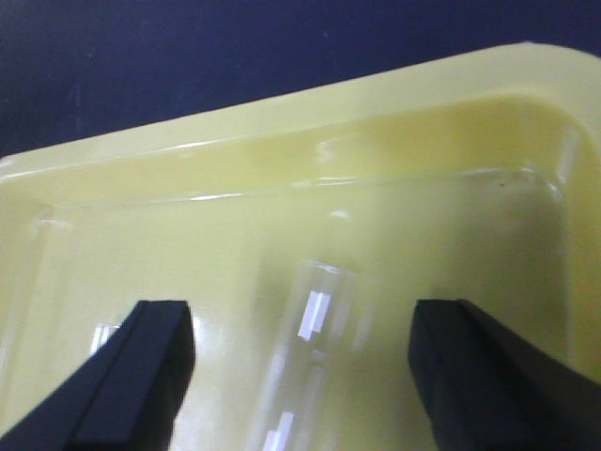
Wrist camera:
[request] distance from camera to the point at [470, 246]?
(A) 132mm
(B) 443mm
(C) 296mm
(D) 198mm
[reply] (A) 132mm
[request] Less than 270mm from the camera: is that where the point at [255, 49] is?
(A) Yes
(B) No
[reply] (A) Yes
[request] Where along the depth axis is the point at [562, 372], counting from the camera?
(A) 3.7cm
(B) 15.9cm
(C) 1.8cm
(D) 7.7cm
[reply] (D) 7.7cm
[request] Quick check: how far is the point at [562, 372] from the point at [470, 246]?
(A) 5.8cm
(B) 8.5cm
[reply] (A) 5.8cm
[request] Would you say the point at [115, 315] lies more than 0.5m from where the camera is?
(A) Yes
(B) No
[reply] (B) No
